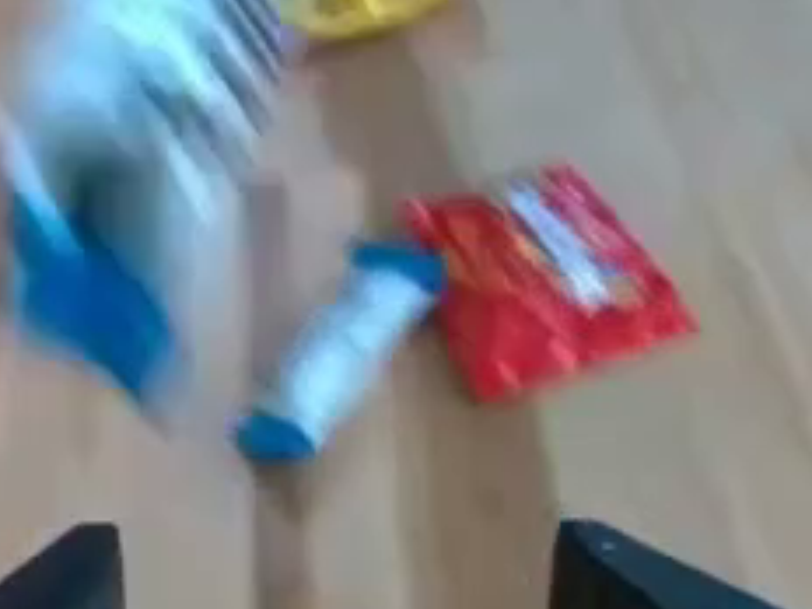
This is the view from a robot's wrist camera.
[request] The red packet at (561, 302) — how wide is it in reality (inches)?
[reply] Just about 2.7 inches.
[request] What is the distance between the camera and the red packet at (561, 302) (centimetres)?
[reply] The red packet at (561, 302) sits about 35.1 centimetres away.
